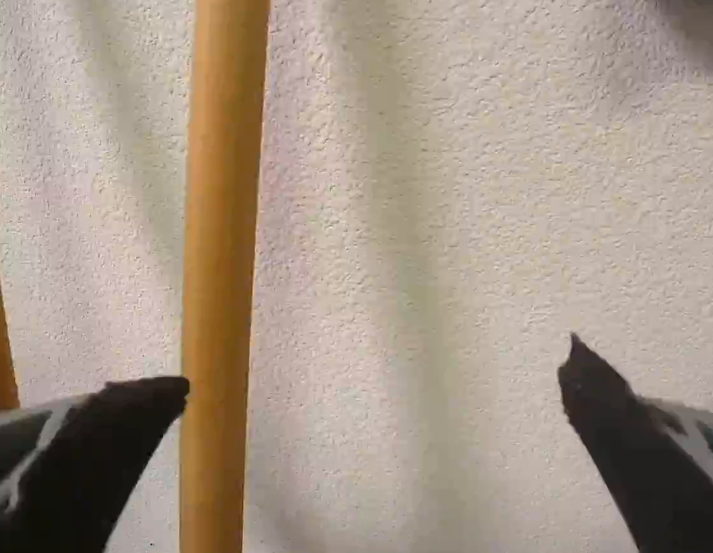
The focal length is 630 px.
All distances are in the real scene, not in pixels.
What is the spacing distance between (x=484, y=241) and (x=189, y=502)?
0.19 m

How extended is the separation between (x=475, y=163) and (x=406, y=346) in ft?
0.38

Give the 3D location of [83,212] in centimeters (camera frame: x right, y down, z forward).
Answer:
(-17.5, -4.0, 39.0)

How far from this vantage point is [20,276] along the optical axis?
438mm

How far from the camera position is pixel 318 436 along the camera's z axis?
1.346ft

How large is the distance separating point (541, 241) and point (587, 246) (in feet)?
0.07

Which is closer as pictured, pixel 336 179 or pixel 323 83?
pixel 323 83

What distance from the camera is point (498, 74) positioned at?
27.3cm

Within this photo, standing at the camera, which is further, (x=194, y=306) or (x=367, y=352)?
(x=367, y=352)

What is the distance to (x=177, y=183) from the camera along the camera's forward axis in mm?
356

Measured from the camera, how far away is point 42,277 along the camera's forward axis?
0.43m

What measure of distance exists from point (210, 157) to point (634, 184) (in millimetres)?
190

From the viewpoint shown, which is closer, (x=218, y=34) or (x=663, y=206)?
(x=218, y=34)

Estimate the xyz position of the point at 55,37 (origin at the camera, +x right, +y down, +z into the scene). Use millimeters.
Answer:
(-175, -136, 338)

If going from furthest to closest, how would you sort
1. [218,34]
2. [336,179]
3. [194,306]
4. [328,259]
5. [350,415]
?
[350,415] → [328,259] → [336,179] → [194,306] → [218,34]

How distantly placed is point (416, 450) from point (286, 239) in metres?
0.15

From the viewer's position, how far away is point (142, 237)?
38.3cm

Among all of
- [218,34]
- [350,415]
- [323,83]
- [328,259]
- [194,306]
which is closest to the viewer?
[218,34]

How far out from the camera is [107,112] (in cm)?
34.9

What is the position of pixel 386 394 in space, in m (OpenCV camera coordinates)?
(0.018, 0.071, 0.377)

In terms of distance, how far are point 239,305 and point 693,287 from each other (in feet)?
0.70

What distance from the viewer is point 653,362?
0.31 metres

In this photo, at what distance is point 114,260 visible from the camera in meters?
0.40
